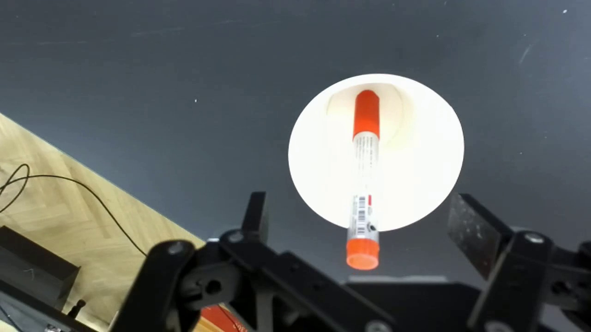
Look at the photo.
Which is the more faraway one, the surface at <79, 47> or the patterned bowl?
not in this picture
Find a marker. Give the pixel, then the depth in mm.
<362, 217>, 182 mm
